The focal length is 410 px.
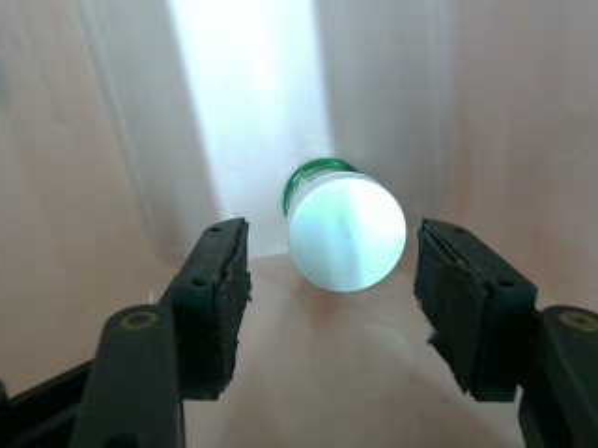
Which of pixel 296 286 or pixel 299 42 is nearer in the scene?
pixel 299 42

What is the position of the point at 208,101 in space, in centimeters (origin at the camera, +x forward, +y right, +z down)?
(17.0, -3.8, -5.2)

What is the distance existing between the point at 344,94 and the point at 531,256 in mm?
128

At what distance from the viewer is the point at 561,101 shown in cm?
18.1

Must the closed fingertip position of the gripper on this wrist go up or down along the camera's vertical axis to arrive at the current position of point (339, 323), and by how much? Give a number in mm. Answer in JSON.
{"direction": "down", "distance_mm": 42}

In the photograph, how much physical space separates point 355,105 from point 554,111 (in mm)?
91

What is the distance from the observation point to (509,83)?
0.175 m

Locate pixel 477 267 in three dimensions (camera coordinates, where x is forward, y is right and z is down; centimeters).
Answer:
(7.2, 3.2, 0.8)

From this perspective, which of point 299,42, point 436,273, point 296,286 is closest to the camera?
point 436,273

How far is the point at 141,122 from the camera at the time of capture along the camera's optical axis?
0.171 m

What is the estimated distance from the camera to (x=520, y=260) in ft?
0.681

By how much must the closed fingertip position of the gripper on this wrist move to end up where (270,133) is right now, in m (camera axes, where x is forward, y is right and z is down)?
(0.064, -0.021, -0.046)

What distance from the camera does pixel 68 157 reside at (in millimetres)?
173

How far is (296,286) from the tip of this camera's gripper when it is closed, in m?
0.084

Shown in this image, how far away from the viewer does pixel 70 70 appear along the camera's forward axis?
0.162 m

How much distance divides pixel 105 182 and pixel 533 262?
21.1 centimetres

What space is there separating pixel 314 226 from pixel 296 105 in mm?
66

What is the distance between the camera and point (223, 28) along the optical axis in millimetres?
161

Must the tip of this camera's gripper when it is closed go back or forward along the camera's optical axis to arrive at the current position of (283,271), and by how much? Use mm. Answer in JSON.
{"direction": "forward", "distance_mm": 78}

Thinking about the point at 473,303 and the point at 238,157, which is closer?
the point at 473,303

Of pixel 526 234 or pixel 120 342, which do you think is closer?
pixel 120 342

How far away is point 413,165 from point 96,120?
139mm

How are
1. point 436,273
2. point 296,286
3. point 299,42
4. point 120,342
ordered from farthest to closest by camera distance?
point 296,286 → point 299,42 → point 436,273 → point 120,342

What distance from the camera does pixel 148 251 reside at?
18.8 cm

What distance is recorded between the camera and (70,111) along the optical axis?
0.167 metres

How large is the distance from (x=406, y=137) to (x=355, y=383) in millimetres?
118

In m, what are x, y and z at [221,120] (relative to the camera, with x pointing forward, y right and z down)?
(0.173, -0.033, -0.044)
